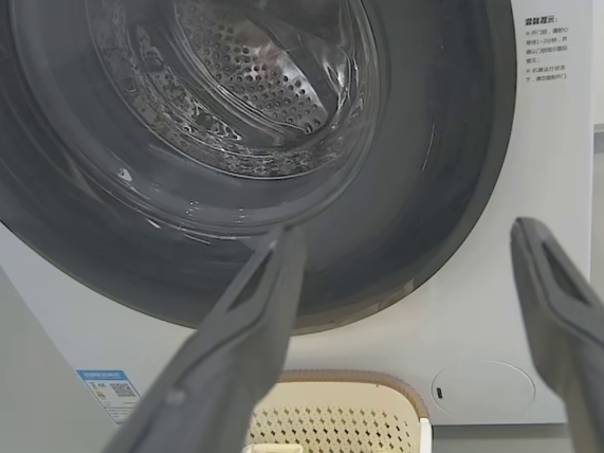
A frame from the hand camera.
**Question:** between the spot at (298, 218) and the spot at (104, 328) which is further from camera
Answer in JSON.
**Answer:** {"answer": "spot at (104, 328)"}

**Question:** Checking: how far is the spot at (10, 146) from my camera right now (m)? A rough figure will do. Answer in JSON.
**Answer:** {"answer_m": 0.50}

**Question:** depth from camera for the spot at (187, 313)
(Unit: m) A rough figure will do. Answer in JSON.
**Answer:** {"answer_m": 0.53}

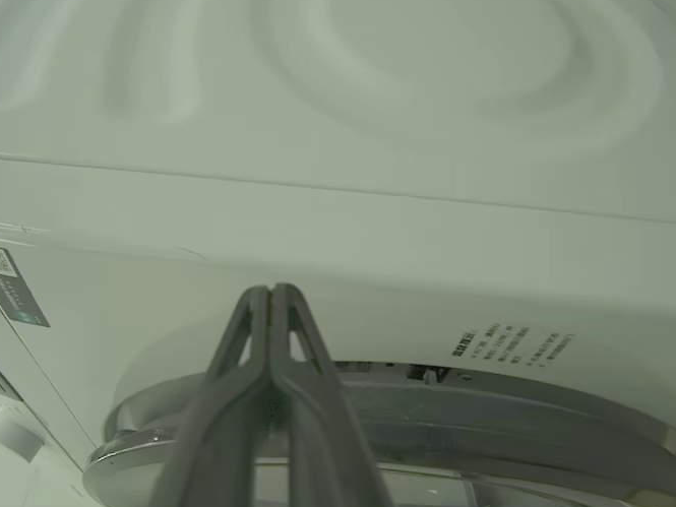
**Question:** Checking: how far is the spot at (360, 139) from my camera right now (m)? A rough figure will do. Answer in JSON.
**Answer:** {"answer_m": 0.26}

**Question:** depth from camera for the spot at (24, 63)
(Unit: m) A rough figure will do. Answer in JSON.
**Answer:** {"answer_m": 0.27}

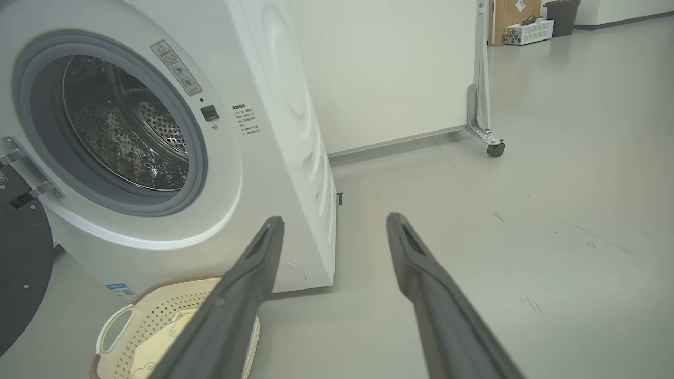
**Question:** Checking: how far is the spot at (143, 213) from my camera right now (m)? A rough figure will do. Answer in JSON.
**Answer:** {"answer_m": 0.54}

**Question:** depth from camera for the spot at (392, 157)
(Unit: m) A rough figure will do. Answer in JSON.
**Answer:** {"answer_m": 1.16}

